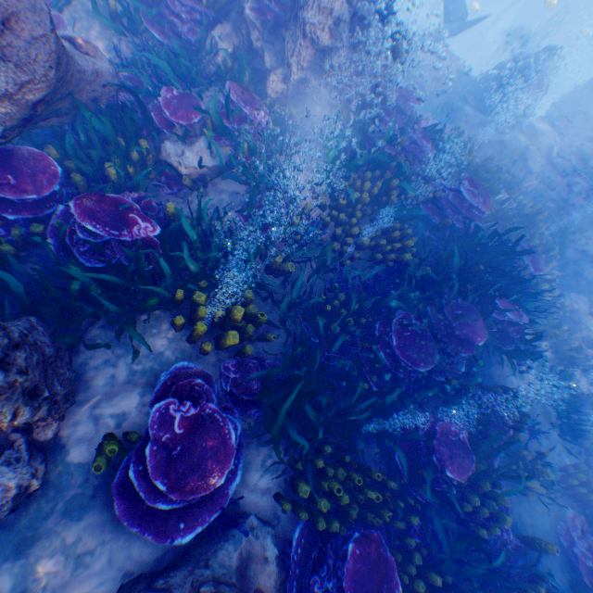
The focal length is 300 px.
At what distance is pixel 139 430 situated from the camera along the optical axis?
3658 mm

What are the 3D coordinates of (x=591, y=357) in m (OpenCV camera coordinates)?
(10.75, 2.21, 10.80)

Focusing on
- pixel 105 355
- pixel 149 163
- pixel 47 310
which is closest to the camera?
pixel 47 310

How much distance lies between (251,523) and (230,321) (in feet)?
8.63

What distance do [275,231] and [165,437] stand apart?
3494mm

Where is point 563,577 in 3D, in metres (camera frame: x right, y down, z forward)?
(5.27, 5.55, 5.85)

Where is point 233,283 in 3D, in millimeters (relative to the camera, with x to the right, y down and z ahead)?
(-1053, -211, 4992)

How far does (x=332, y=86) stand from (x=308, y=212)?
2.64 meters

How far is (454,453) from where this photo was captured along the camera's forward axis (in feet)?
15.8

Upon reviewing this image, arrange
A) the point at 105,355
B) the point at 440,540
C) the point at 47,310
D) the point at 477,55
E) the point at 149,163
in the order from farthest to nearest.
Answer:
the point at 477,55
the point at 149,163
the point at 440,540
the point at 105,355
the point at 47,310

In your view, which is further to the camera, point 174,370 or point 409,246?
point 409,246

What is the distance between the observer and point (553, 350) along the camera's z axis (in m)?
9.88

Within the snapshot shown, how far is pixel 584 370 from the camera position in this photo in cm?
1061

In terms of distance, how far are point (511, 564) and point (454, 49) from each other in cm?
5319

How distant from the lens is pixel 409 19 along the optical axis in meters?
28.8

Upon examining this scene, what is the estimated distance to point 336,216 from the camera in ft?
19.0

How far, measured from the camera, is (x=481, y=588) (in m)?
3.97

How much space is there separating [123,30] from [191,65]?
1688 mm

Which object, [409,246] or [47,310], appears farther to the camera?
[409,246]

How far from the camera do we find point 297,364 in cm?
489

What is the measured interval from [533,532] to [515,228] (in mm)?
6159

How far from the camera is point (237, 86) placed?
224 inches

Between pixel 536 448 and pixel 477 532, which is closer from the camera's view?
pixel 477 532
